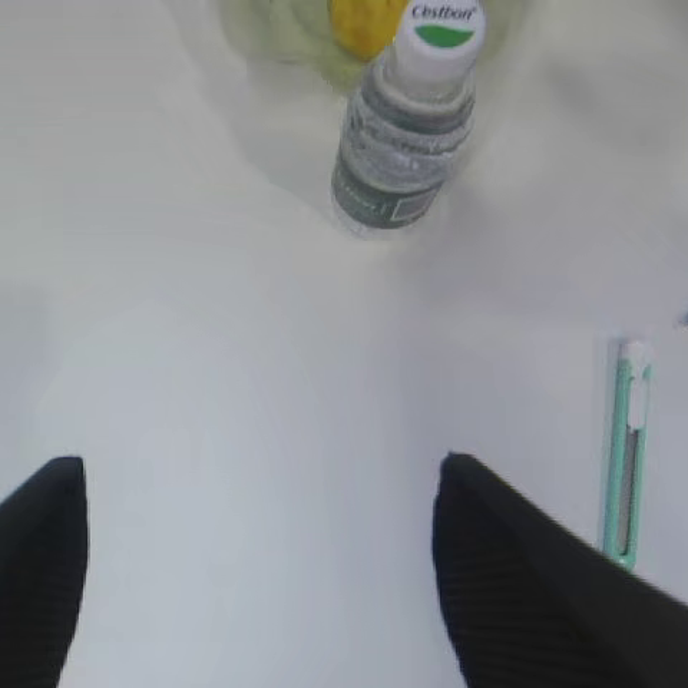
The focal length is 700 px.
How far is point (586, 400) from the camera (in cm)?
40.8
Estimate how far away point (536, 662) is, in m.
0.082
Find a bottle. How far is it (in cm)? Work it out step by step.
Position in the image: (407, 125)
Endpoints: (349, 103), (471, 128)
Span in pixels = √((471 - 349)² + (128 - 103)²) = 125 px
Physical span ≈ 5.7 cm
Depth = focal length · physical span / span in pixels = 700 · 5.7 / 125 = 31.9 cm
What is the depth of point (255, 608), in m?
0.391
